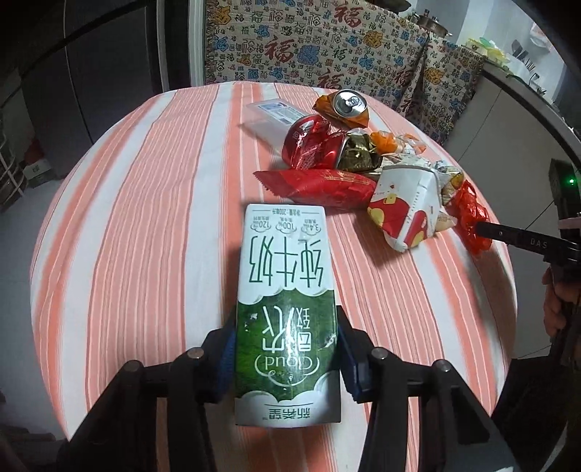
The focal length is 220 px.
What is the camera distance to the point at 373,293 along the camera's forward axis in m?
0.160

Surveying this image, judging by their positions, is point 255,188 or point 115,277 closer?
point 115,277

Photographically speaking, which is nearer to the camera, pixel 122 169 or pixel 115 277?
pixel 115 277

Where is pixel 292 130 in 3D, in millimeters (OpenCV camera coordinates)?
(6, -107, 180)

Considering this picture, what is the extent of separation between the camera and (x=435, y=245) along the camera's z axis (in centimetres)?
20.0

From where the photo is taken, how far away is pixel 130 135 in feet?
0.750

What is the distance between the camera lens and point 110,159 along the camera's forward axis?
0.658 ft

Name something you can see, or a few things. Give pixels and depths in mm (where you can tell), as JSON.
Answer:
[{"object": "striped table", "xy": [145, 218], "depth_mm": 166}, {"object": "clear plastic box", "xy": [272, 118]}, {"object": "patterned cloth", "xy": [320, 44]}, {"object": "red snack wrapper", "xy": [323, 185], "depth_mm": 156}]

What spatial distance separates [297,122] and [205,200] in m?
0.111

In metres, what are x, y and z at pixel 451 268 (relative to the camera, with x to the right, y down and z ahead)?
(0.174, 0.020, 0.187)

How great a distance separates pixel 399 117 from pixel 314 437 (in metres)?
0.537

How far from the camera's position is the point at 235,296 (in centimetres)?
14.5

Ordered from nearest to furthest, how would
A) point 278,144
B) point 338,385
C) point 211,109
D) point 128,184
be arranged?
1. point 338,385
2. point 128,184
3. point 278,144
4. point 211,109

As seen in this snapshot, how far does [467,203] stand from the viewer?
0.212 m

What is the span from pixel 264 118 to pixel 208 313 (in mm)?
214

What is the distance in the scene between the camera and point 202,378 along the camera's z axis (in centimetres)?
6.4

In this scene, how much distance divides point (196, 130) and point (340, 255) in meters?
0.238

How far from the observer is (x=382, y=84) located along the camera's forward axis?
773 millimetres
